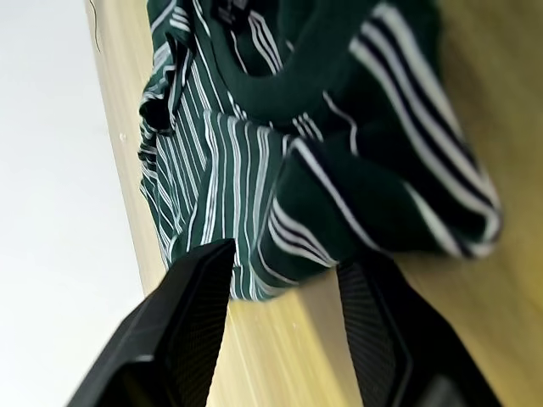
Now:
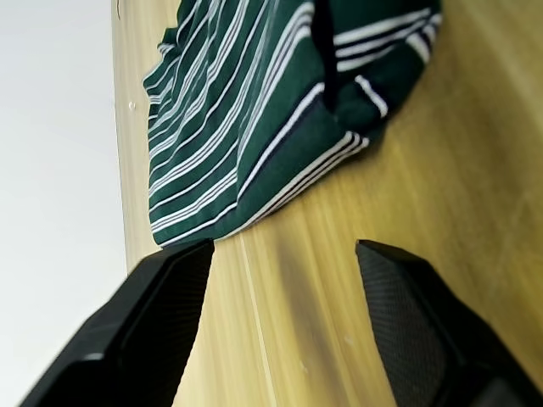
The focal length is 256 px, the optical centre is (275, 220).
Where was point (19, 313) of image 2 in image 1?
[49, 337]
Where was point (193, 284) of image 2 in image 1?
on the gripper
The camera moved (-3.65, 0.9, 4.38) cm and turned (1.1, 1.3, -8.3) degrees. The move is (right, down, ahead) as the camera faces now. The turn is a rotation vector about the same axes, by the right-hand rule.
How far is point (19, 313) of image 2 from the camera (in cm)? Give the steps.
Match in image 1: (49, 337)
Lens distortion: small
Without the rotation = (49, 337) rotated by (-1.1, -1.3, 8.3) degrees = (21, 310)
Parallax in y = 310 - 313 = -3 px, too small to triangulate
Estimated depth ≈ 55.8 cm
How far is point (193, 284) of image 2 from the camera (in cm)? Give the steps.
Match in image 1: it moves with the camera, so can't triangulate
Estimated depth ≈ 8.0 cm
